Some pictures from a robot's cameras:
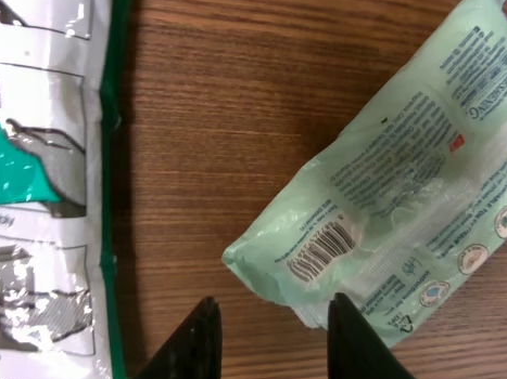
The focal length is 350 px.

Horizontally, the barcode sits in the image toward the right.
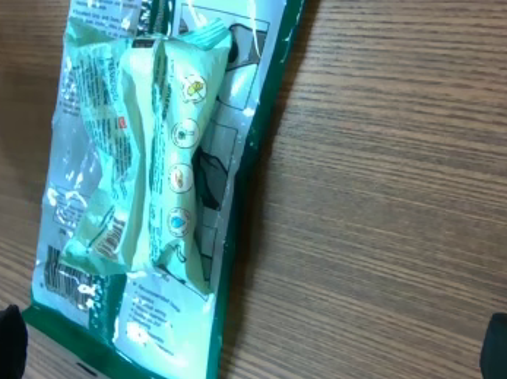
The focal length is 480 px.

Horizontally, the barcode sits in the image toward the left.
